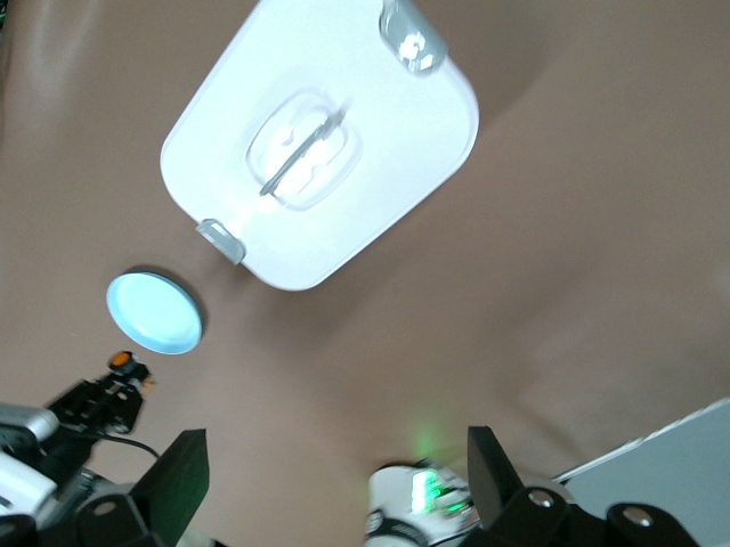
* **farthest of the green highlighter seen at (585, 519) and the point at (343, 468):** Not in view
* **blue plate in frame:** Y
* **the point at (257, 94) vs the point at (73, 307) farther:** point at (73, 307)
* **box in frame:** Y
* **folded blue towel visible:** N
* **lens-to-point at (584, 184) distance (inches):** 22.5
